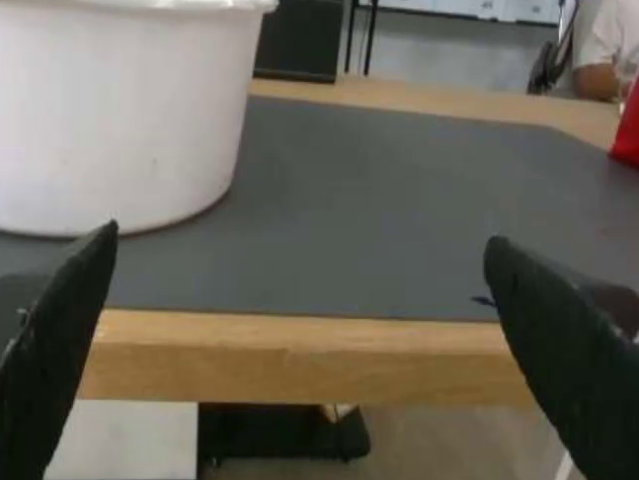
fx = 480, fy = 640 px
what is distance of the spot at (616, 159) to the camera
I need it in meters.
0.564 meters
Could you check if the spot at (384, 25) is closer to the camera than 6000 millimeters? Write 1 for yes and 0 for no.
1
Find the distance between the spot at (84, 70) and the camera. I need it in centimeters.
19.9 centimeters
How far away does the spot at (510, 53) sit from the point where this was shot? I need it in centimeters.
334.2 centimeters
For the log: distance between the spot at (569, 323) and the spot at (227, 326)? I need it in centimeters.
14.4 centimeters
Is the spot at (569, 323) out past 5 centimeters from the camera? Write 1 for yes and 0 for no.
1
